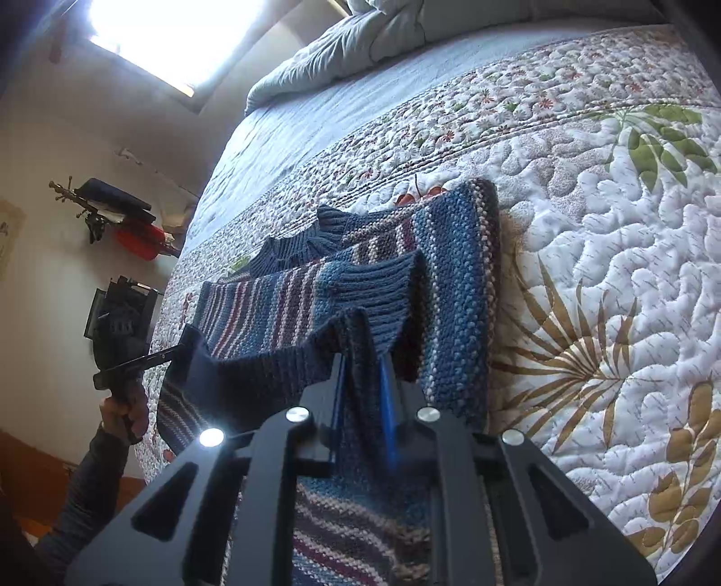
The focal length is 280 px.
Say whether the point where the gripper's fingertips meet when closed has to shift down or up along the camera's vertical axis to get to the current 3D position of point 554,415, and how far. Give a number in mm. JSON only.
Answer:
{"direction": "down", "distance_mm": 22}

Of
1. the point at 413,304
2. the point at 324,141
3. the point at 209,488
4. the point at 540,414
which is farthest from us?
the point at 324,141

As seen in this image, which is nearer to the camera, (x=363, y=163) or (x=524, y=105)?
(x=524, y=105)

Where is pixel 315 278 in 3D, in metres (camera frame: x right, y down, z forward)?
(-0.040, -0.014, 0.234)

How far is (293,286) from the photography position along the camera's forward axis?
256mm

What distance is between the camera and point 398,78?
365mm

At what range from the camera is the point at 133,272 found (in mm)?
1782

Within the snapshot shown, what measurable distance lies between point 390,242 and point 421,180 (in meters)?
0.074

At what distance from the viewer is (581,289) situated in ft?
0.368

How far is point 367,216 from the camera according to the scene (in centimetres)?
24.6

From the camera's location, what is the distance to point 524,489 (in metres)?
0.046

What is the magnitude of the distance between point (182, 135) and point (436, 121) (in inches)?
98.91

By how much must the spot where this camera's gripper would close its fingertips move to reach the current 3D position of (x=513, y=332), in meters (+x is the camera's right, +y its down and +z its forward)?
(0.080, -0.016, 0.003)

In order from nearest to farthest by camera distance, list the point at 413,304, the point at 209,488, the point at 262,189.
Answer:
the point at 209,488
the point at 413,304
the point at 262,189

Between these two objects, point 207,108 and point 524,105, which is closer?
point 524,105

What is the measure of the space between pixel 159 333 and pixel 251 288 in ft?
2.226

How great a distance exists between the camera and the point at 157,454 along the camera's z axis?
0.441 metres

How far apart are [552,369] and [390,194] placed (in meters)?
0.206

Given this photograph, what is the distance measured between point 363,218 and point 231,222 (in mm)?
515

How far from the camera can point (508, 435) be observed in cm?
6.6

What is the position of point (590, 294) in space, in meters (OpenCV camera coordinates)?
(0.119, -0.001, 0.108)

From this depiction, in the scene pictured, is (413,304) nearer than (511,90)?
Yes

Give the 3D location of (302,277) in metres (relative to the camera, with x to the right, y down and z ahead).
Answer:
(-0.055, -0.016, 0.251)

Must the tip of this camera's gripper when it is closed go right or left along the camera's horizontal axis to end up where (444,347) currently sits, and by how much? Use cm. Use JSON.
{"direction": "right", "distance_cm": 3.9}

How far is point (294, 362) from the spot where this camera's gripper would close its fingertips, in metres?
0.058

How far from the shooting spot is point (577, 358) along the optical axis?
0.337 ft

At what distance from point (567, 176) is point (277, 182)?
0.529 meters
